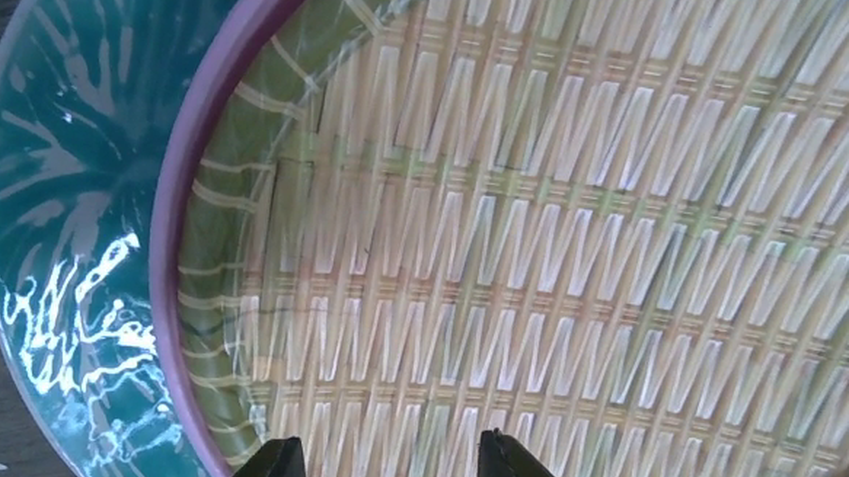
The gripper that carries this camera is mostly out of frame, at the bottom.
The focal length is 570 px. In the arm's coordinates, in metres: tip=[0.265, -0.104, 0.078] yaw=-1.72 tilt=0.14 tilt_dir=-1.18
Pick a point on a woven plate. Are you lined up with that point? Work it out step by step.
Woven plate: pixel (520, 188)
Spot straight below the gripper: (369, 346)
Error right in the picture: about 0.033 m
Error up in the picture: about 0.037 m
Picture right, in the arm's axes = (cos(yaw), sin(yaw)) = (cos(-1.72), sin(-1.72)) = (-0.149, -0.989)
Picture up, in the arm's axes = (-sin(yaw), cos(yaw)) = (0.989, -0.149)
Move = error right * picture right + error up * picture up = 0.033 * (-0.149, -0.989) + 0.037 * (0.989, -0.149) = (0.032, -0.038) m
New position = tip + move = (0.265, -0.104) + (0.032, -0.038) = (0.297, -0.142) m
Distance to move = sqrt(0.032^2 + (-0.038)^2) = 0.050 m
Lined up (within 0.02 m)? 0.050 >= 0.02, so no
